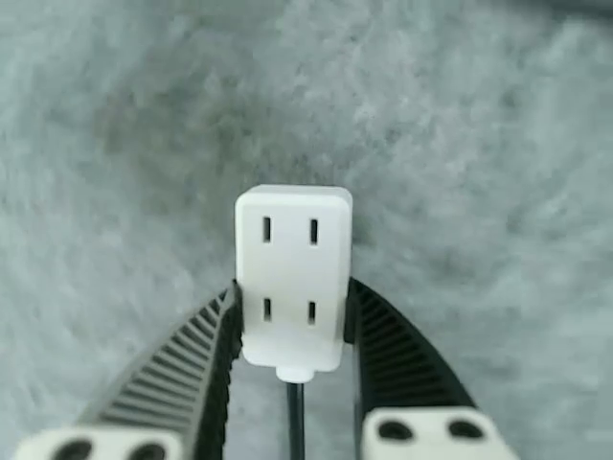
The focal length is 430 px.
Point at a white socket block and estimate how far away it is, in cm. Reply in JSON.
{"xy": [292, 227], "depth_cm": 10.4}
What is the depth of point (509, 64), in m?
0.10
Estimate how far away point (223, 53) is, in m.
0.11
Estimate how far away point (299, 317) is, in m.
0.11
